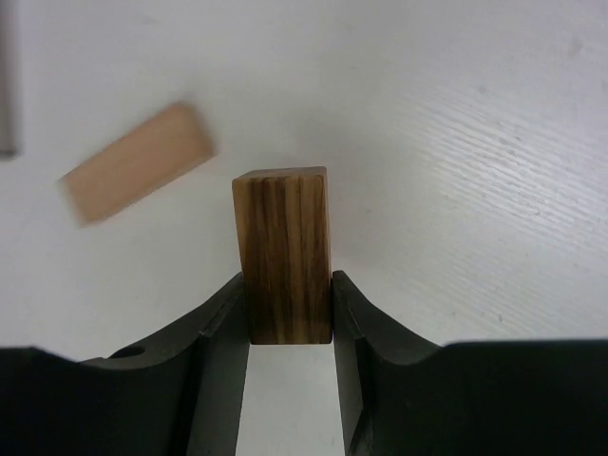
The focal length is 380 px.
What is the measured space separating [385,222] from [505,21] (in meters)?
0.102

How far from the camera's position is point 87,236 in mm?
233

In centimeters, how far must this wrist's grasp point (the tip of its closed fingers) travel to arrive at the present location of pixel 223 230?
7.4

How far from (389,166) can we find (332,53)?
0.061 m

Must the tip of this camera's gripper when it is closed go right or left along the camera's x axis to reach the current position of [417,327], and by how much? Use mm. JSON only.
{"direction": "right", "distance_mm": 62}

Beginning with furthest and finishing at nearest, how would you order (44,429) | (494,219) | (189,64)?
1. (189,64)
2. (494,219)
3. (44,429)

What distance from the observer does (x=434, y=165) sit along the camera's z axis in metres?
0.176

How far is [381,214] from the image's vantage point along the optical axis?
0.186 metres

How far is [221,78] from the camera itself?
0.196 meters

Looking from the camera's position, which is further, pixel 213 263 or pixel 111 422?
pixel 213 263

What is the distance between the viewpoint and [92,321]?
9.51 inches

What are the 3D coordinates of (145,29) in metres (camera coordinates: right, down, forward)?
(-0.087, -0.110, 0.203)

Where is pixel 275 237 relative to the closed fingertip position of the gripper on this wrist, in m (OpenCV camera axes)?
(-0.005, -0.017, -0.022)

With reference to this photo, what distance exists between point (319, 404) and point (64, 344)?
0.177 metres

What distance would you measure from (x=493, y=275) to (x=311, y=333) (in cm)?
9.8

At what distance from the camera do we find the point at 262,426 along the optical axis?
221 mm

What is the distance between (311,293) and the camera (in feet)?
0.428

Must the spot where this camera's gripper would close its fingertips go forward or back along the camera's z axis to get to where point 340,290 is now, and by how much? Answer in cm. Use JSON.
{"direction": "back", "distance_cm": 3.1}

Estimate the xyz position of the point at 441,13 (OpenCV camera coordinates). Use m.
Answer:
(0.061, -0.097, 0.166)

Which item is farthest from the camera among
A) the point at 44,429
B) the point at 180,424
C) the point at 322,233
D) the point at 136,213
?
the point at 136,213

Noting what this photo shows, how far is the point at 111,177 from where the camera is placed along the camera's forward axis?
0.680 ft

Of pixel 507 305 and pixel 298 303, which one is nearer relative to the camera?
pixel 298 303

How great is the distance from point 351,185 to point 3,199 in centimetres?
23.0

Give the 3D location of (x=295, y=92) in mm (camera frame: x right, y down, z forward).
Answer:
(-5, -69, 188)

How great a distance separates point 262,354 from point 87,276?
124 mm

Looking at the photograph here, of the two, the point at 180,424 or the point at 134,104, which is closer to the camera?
the point at 180,424

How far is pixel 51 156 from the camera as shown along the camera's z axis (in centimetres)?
23.0
